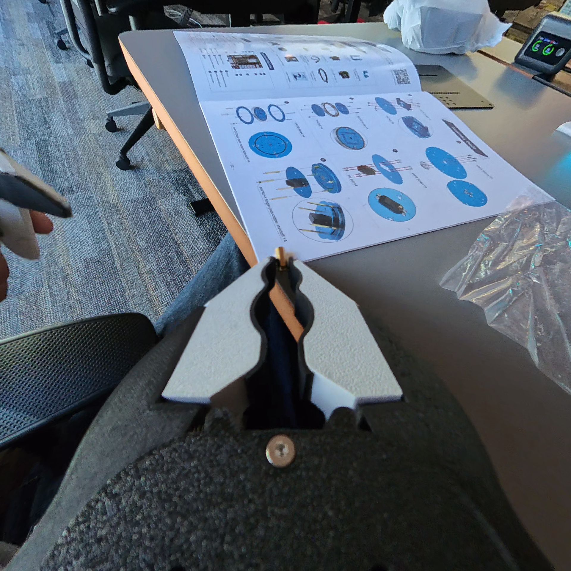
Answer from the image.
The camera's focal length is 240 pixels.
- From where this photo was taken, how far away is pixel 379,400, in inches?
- Roughly 2.5 in.
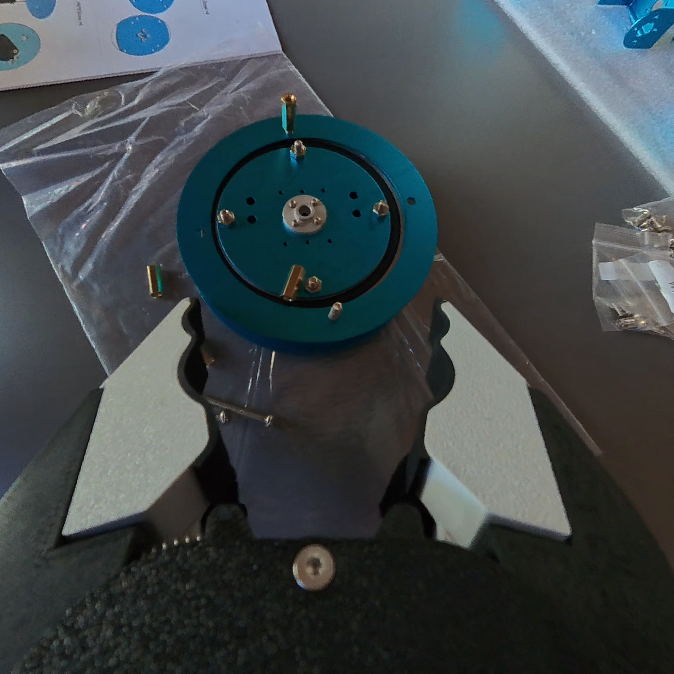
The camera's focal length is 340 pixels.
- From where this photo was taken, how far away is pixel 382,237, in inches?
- Roughly 6.2 in.
